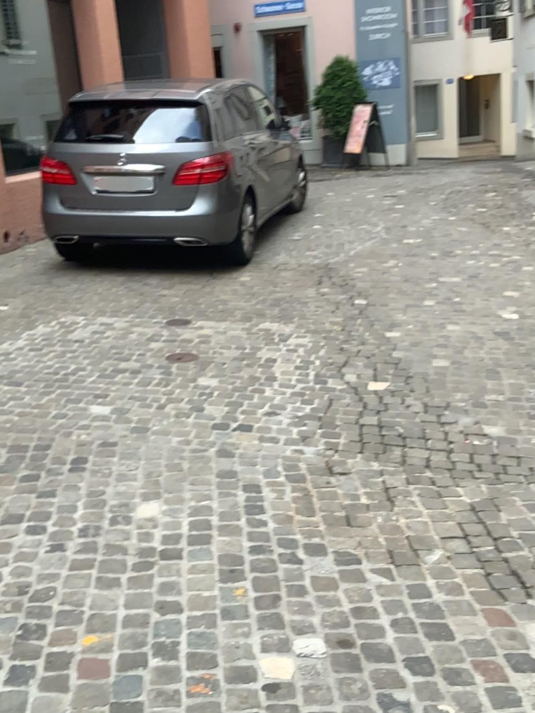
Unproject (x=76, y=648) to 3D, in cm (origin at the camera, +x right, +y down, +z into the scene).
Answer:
(-55, 85, 259)

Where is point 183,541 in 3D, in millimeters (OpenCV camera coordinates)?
(-299, 662, 3199)

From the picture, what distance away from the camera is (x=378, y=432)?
419 centimetres

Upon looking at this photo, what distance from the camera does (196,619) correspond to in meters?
2.73

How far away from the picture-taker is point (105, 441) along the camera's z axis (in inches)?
160

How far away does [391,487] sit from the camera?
3.66 meters

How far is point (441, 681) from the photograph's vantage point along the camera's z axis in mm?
2480

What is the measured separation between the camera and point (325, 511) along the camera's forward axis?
11.3 ft

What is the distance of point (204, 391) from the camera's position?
15.3 ft

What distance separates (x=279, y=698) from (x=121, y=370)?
9.33ft

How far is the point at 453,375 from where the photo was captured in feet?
16.0

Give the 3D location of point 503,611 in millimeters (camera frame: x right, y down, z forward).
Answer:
(743, 804, 2820)

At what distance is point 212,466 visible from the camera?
3.83m
